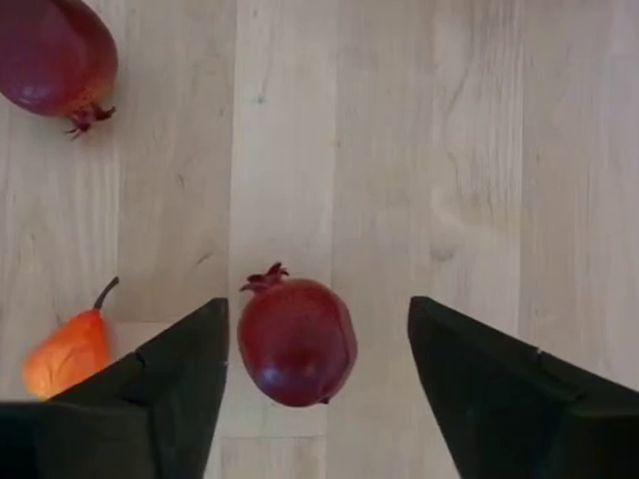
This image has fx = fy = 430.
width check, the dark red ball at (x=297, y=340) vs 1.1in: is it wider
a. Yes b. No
a. Yes

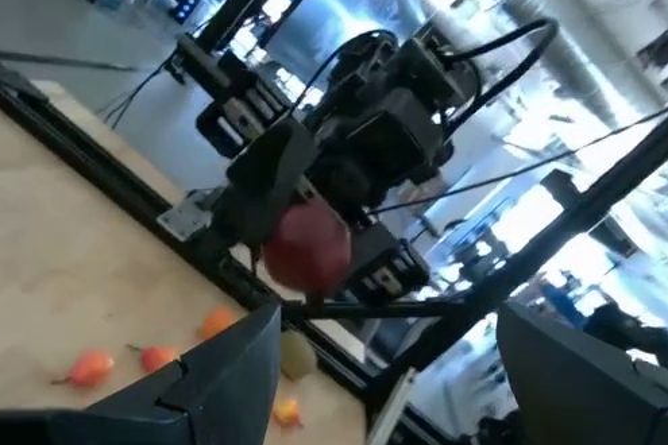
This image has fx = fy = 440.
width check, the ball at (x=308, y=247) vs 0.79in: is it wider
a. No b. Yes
b. Yes

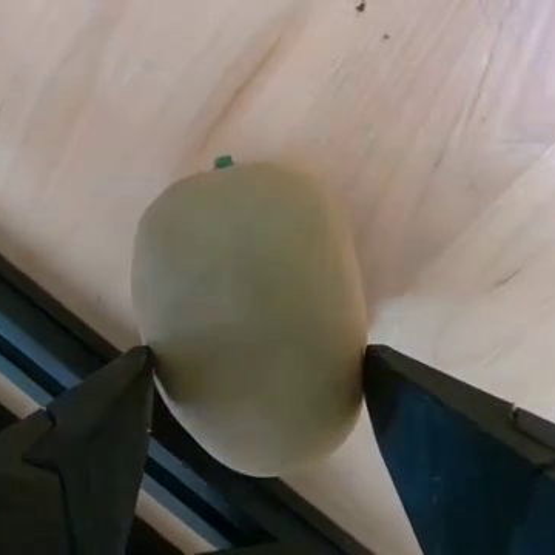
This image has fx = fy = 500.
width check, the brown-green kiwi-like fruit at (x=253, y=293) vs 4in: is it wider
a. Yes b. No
b. No

